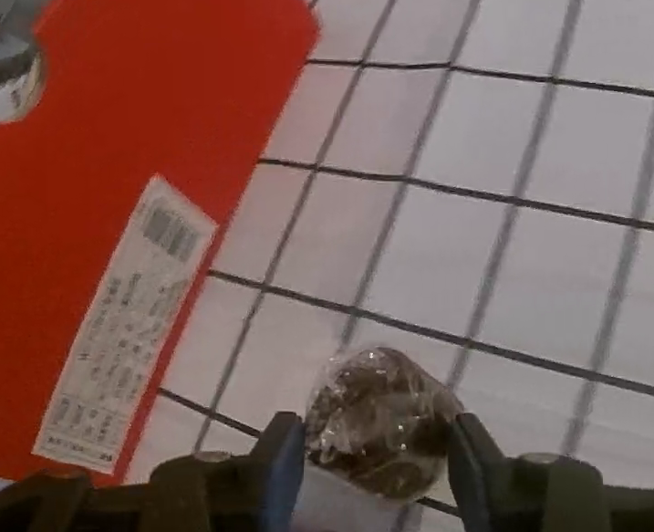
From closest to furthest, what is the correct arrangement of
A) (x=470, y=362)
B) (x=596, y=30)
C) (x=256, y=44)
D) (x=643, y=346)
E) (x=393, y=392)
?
(x=393, y=392) < (x=643, y=346) < (x=470, y=362) < (x=596, y=30) < (x=256, y=44)

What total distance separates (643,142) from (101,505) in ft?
0.581

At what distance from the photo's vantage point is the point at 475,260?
198 mm

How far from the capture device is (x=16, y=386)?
7.12 inches

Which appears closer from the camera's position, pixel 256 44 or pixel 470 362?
pixel 470 362

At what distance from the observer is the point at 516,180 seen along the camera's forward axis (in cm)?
20.2

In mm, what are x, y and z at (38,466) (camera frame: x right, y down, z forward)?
(-90, 61, 190)

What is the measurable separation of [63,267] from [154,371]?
5.6 centimetres

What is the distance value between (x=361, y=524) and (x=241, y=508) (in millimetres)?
102

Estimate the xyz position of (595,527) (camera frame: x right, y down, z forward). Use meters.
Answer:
(0.031, 0.031, 0.072)

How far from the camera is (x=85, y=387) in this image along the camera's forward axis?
8.02 inches

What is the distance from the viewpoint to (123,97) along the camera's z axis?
0.194 m

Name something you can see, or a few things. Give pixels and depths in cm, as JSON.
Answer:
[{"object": "red box", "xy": [119, 161], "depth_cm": 19.9}]

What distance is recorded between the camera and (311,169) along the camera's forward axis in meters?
0.240

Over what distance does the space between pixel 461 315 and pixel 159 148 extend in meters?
0.108

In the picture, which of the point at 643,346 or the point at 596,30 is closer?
the point at 643,346

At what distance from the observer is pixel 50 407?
192 mm

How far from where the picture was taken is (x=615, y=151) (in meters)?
0.191
